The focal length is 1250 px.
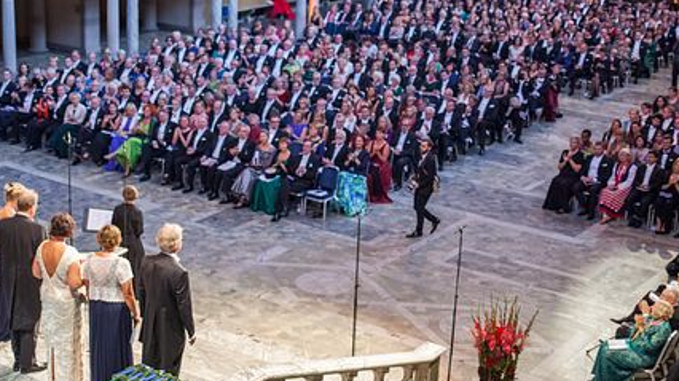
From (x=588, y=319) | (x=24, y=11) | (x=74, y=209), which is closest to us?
(x=588, y=319)

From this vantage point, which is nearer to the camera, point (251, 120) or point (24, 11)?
point (251, 120)

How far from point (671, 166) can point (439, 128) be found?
4.04 m

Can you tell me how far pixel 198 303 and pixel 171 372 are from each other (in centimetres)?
492

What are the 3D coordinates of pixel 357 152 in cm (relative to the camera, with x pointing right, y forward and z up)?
(27, 1888, 58)

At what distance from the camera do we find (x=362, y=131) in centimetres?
1909

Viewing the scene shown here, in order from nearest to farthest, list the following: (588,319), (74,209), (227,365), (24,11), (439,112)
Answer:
(227,365) < (588,319) < (74,209) < (439,112) < (24,11)

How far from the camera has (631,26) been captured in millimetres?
29809

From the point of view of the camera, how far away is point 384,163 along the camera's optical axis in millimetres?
19370

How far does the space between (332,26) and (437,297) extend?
15.7 metres

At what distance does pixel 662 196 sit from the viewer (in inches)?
725

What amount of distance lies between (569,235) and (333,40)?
10234 mm

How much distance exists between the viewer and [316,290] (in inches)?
608

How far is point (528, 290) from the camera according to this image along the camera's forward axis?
1580cm

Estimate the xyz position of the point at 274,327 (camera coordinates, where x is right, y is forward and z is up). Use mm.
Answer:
(-734, 14193, -1557)

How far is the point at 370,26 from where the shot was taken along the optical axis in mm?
30154

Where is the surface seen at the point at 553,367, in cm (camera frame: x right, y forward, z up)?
(230, 1358, -190)

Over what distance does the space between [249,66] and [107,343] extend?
16.2 meters

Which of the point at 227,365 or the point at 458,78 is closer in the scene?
the point at 227,365

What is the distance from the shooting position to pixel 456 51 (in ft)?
89.9

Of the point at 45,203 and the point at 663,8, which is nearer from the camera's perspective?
the point at 45,203

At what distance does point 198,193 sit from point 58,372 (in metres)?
9.97

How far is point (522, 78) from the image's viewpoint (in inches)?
972
